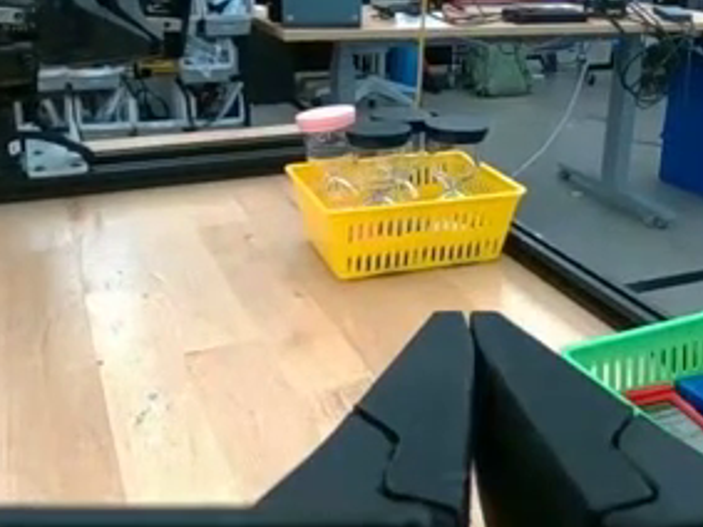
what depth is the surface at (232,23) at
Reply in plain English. The distance from the camera to the surface at (232,23) comes out to 2273 millimeters.
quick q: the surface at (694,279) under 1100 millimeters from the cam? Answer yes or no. no
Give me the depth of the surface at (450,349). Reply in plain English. The image puts the surface at (450,349) at a depth of 92 millimeters.
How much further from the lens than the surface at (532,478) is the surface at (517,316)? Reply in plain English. From the camera, the surface at (517,316) is more distant than the surface at (532,478) by 393 millimeters.
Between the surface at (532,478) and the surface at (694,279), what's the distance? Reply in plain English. A string stretched from the surface at (532,478) to the surface at (694,279) would measure 2416 millimeters.
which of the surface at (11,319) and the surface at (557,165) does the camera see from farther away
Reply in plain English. Checking the surface at (11,319) against the surface at (557,165), the farther from the camera turns out to be the surface at (557,165).
